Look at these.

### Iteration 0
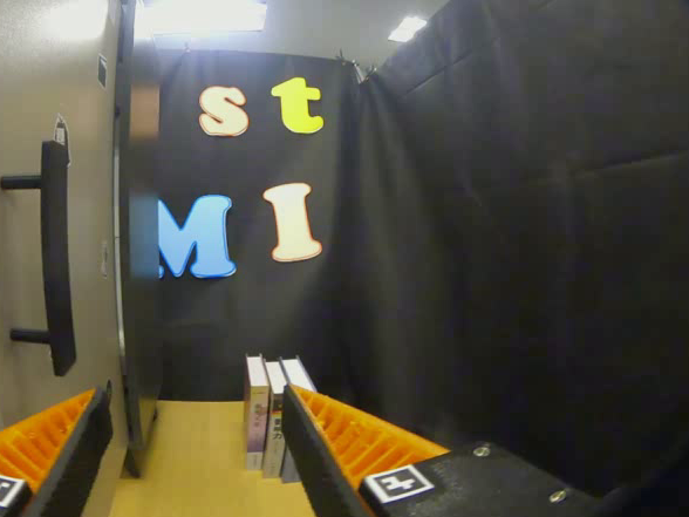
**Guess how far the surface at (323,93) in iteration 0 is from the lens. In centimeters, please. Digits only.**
43.8


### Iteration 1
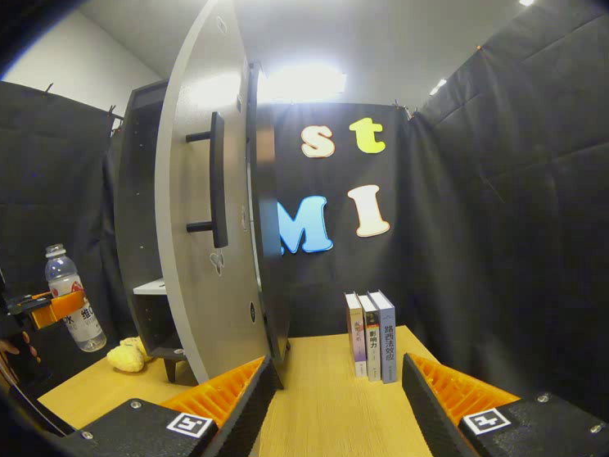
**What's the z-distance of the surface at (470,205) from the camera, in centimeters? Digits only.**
29.4

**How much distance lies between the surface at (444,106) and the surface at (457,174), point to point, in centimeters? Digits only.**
13.0

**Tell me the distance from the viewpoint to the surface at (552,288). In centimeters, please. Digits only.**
16.1

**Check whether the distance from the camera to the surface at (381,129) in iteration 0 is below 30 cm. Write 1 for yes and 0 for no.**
0


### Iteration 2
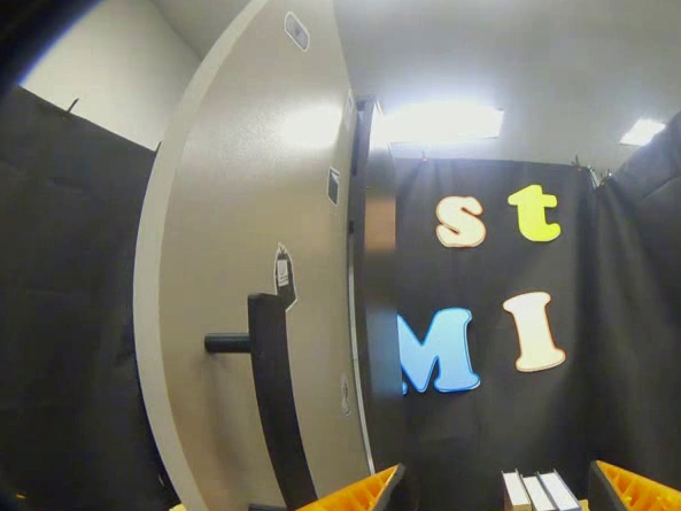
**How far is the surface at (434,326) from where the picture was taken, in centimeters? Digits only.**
35.7

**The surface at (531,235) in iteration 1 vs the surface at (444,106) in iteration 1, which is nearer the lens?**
surface at (531,235) in iteration 1

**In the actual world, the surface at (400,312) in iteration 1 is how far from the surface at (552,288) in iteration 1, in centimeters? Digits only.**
24.9

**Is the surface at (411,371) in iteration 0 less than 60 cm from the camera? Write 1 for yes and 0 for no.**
1

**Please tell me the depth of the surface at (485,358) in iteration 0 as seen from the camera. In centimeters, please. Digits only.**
29.4

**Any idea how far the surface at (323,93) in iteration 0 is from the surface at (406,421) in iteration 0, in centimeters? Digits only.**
43.9

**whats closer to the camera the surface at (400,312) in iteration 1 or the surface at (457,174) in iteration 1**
surface at (457,174) in iteration 1

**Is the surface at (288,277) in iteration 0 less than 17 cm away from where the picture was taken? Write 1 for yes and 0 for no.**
0

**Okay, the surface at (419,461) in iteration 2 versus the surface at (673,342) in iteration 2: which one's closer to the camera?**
surface at (673,342) in iteration 2

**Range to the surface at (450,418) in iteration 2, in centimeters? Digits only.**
31.6

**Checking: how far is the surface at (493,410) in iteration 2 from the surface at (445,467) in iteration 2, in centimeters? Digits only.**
8.6

